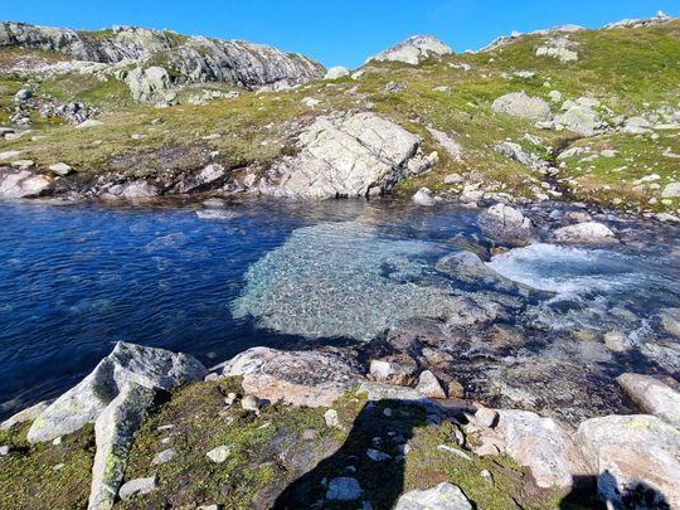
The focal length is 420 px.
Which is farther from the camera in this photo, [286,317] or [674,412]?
[286,317]

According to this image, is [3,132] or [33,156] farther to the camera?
[3,132]

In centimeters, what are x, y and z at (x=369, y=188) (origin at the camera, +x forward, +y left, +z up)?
(4049, -294, 646)

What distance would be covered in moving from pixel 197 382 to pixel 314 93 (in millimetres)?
60515

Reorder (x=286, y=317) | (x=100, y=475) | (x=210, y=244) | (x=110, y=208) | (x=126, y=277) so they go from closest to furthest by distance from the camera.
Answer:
(x=100, y=475)
(x=286, y=317)
(x=126, y=277)
(x=210, y=244)
(x=110, y=208)

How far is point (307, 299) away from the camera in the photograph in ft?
63.8

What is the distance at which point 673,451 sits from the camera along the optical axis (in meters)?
7.69

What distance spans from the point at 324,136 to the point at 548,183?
22.9 meters

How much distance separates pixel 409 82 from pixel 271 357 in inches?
2784

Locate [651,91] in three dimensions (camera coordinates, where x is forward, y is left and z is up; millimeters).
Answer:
(63680, -49519, 25994)

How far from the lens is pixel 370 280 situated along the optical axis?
69.5 feet

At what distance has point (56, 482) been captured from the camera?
8276 mm

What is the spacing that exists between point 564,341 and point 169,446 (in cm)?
1387

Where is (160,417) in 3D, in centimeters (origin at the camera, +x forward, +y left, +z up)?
(1011, 418, -381)

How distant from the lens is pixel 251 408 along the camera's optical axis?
406 inches

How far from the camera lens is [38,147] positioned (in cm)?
4476

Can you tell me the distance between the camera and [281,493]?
7.73m

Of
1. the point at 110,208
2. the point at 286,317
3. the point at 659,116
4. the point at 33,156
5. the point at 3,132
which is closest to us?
the point at 286,317

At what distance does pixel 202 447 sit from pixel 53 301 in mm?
13898

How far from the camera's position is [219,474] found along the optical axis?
27.0ft

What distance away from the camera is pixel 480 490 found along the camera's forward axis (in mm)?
7631

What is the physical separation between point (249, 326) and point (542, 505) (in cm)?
1256
